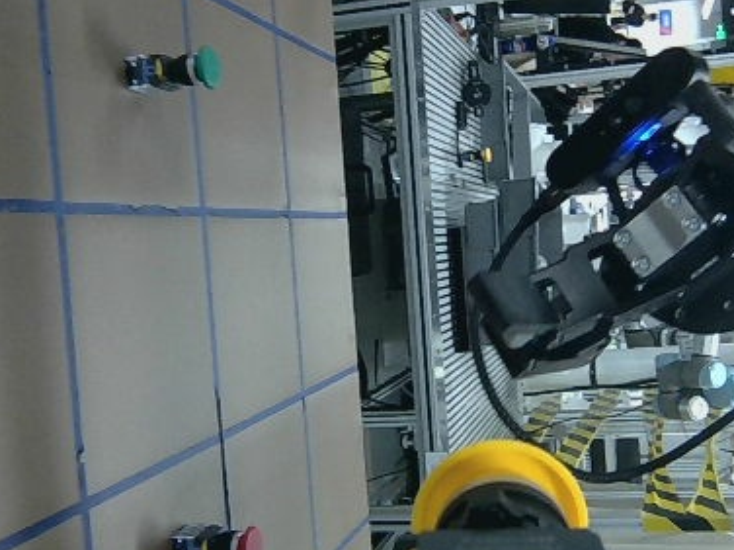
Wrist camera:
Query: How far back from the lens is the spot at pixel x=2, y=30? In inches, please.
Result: 26.8 inches.
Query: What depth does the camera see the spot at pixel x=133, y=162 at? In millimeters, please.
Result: 830 millimeters.
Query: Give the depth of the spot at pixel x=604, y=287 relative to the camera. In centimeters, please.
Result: 35.8 centimeters.
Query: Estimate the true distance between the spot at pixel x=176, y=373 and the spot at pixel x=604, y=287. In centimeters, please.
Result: 59.3 centimeters.
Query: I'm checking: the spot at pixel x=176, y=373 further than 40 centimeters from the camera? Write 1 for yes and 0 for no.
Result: 1
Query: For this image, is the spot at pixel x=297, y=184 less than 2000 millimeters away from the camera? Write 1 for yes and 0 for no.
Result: 1
